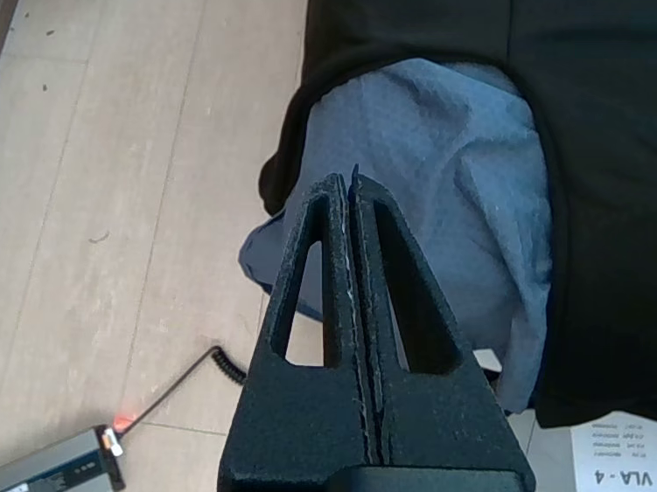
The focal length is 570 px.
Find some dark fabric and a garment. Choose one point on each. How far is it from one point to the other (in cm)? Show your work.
Dark fabric: pixel (654, 3), depth ≈ 37.4 cm
Garment: pixel (424, 123), depth ≈ 37.3 cm
Gap across the image ≈ 17.4 cm
Depth gap = 37.4 − 37.3 = 0.1 cm
Distance = √(gap across the image² + depth gap²) = √(17.4² + 0.1²) = 17.4 cm
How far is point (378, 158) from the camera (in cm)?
38.8
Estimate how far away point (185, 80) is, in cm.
106.5
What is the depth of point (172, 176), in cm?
100.2
